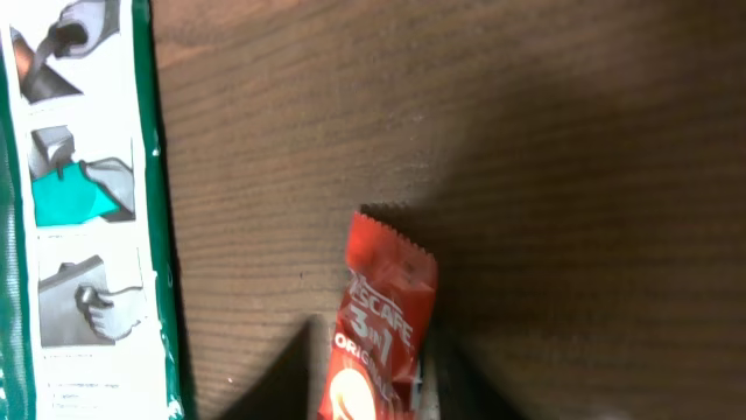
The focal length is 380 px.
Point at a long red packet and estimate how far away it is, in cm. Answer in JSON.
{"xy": [374, 378], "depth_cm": 8.3}
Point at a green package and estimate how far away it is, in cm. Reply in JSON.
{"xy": [89, 351], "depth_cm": 14.4}
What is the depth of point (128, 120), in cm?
13.4
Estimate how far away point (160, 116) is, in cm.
13.9
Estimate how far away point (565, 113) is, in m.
0.081
